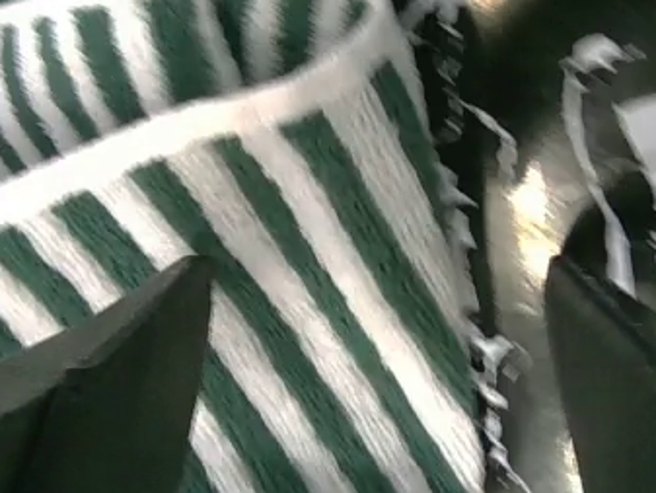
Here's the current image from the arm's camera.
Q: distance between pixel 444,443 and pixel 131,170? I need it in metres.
0.087 metres
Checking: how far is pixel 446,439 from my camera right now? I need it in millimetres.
167 millimetres
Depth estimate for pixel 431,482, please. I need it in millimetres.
170 millimetres
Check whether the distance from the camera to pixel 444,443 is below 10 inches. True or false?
true
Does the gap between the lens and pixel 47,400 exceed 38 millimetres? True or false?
true
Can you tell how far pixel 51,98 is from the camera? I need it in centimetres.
16.4 centimetres
